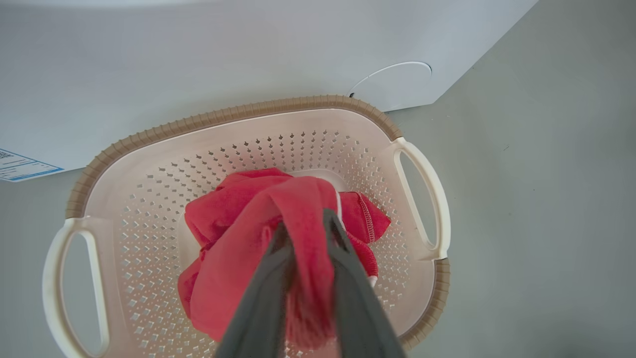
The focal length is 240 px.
need distance pixel (379,58) to pixel (384,79)
A) 7 cm B) 2 cm C) 5 cm D) 3 cm

C

Estimate the distance from the camera to pixel (450,121).
A) 78 cm B) 41 cm C) 21 cm D) 11 cm

B

is the camera less than 40 cm away from pixel (343,13)
A) No B) Yes

B

How much more distant than pixel (379,58) is pixel (460,184)?
A) 4 cm B) 13 cm C) 7 cm

B

What is the distance between the camera and pixel (211,167)?
A) 17 cm B) 27 cm

B

Find the distance between pixel (423,124) and the camera.
A) 40 cm B) 19 cm C) 9 cm

A

